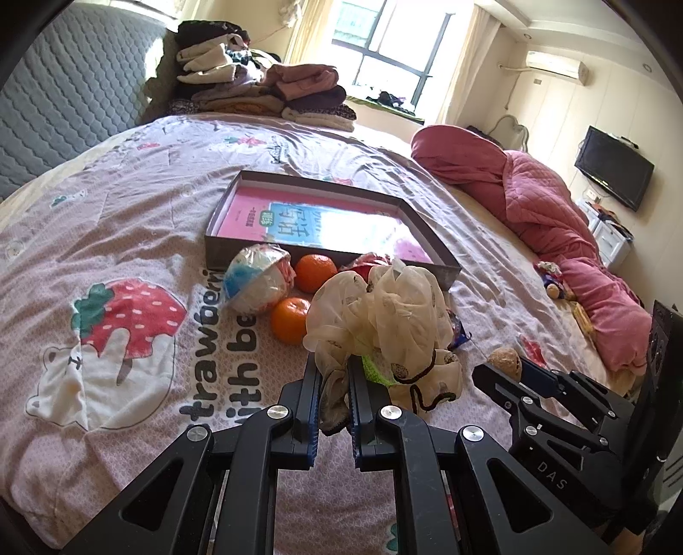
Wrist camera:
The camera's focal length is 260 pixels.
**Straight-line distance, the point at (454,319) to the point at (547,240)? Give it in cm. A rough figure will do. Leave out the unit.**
65

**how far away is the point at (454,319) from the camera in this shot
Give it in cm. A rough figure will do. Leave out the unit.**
24

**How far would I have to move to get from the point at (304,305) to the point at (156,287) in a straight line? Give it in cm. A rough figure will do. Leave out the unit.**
14

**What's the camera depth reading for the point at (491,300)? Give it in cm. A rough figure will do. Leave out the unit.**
35

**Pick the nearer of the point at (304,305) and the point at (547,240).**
point at (304,305)

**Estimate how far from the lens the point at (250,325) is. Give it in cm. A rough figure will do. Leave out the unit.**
20

